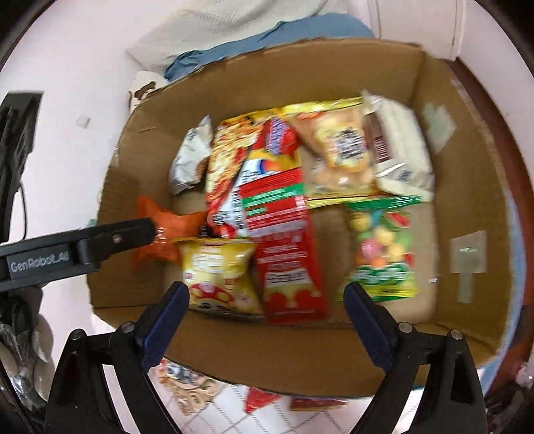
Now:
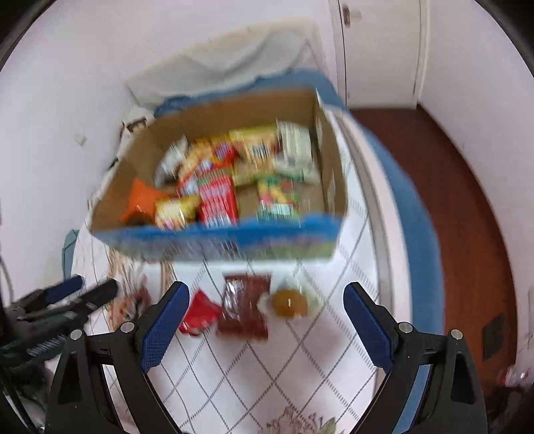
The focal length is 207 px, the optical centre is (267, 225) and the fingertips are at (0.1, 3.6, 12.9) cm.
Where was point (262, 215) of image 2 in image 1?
[367, 279]
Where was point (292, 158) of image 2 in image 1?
[403, 166]
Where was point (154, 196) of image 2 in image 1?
[173, 228]
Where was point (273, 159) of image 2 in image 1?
[372, 164]
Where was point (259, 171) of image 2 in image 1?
[348, 184]
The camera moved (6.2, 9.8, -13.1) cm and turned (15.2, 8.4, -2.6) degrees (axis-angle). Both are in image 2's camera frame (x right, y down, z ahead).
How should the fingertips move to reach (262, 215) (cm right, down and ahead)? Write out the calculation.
Match in image 1: (367, 279)
Lens distortion: large, but it has little effect on this depth
Corrected for the turn = (367, 279) rotated by (-15.2, -8.4, 2.6) degrees = (337, 342)
Parallax in y = 342 - 215 = 127 px
Pixels from centre = 342 - 225 = 117 px
Depth = (focal length * move down - pixels from centre * move ahead) / parallax = (207 * 9.8 - 117 * (-13.1)) / 127 = (2028.6 - (-1532.7)) / 127 = 3561.3 / 127 = 28.0 cm
Right of the camera = (x - centre x) * depth / focal length = (262 - 267) * 28.0 / 207 = -0.7 cm
Down from the camera = (y - centre y) * depth / focal length = (215 - 225) * 28.0 / 207 = -1.4 cm
Offset = (right, down, depth) - fingertips = (-0.7, -1.4, 28.0) - (0.1, 3.6, 12.9) = (-0.8, -5.0, 15.1) cm
Is that point where the fingertips would close? no
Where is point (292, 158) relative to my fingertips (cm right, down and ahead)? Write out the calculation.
Match in image 1: (403, 166)
Lens distortion: large, but it has little effect on this depth
Corrected for the turn = (403, 166) rotated by (-15.2, -8.4, 2.6) degrees = (361, 230)
Parallax in y = 230 - 158 = 72 px
Pixels from centre = 230 - 225 = 5 px
Depth = (focal length * move down - pixels from centre * move ahead) / parallax = (207 * 9.8 - 5 * (-13.1)) / 72 = (2028.6 - (-65.5)) / 72 = 2094.1 / 72 = 29.1 cm
Right of the camera ~ 3.6 cm
Down from the camera ~ -9.9 cm
Offset = (right, down, depth) - fingertips = (3.6, -9.9, 29.1) - (0.1, 3.6, 12.9) = (3.5, -13.5, 16.2) cm
Is that point where the fingertips would close? no
